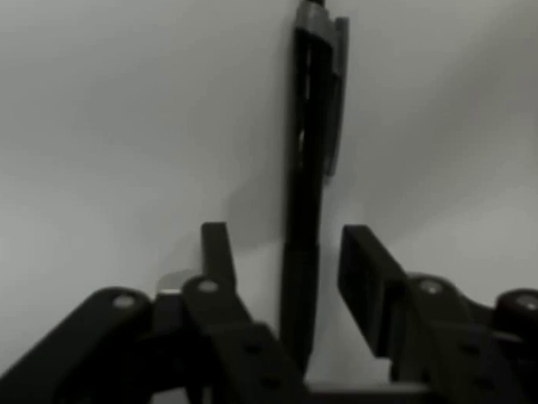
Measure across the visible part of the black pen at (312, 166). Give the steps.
Real span ≈ 1.4 cm
Opposite edges: (288, 165), (334, 168)
Apparent span = √((334 − 288)² + (168 − 165)²) = 46 px
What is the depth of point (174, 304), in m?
0.129
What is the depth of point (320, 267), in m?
0.187
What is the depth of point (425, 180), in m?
0.178
